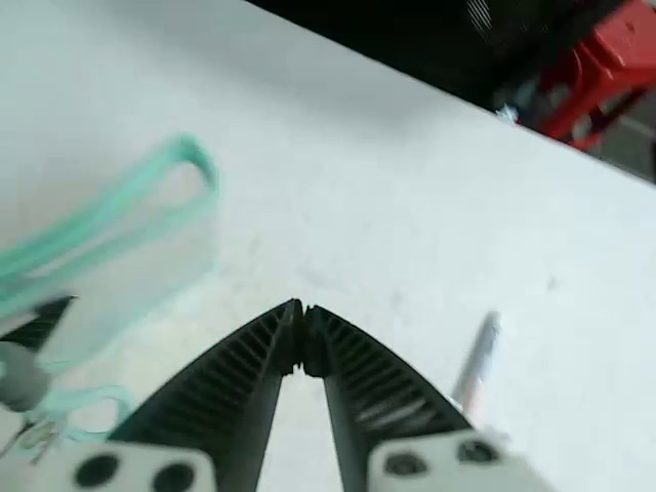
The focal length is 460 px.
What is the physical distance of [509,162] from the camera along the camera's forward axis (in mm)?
455

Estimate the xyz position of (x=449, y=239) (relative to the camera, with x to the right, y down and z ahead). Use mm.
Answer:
(97, -6, 412)

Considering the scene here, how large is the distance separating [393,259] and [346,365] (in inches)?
11.58

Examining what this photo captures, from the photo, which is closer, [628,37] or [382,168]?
[382,168]

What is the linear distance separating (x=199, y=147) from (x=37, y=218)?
13.3cm

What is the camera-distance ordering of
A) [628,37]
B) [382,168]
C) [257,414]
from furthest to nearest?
[628,37], [382,168], [257,414]

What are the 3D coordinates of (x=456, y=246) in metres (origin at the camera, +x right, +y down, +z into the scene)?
(0.103, 0.000, 0.411)

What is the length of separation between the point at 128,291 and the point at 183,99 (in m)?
0.175

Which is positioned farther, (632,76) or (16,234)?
(632,76)

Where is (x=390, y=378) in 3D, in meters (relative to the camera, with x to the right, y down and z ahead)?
(0.010, 0.028, 0.098)

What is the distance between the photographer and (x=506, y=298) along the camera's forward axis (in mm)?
404

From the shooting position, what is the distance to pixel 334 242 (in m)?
0.390

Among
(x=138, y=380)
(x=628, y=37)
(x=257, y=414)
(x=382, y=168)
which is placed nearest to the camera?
(x=257, y=414)

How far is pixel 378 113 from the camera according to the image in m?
0.441

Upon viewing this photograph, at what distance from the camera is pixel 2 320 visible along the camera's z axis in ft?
1.034

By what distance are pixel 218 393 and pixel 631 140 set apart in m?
1.733

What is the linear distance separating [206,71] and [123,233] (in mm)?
167

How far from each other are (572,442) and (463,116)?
0.305m

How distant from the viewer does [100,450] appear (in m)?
0.070

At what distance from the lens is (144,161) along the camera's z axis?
381 mm

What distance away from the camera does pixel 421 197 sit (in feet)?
1.380

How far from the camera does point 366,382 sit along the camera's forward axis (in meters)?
0.098

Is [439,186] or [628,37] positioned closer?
[439,186]
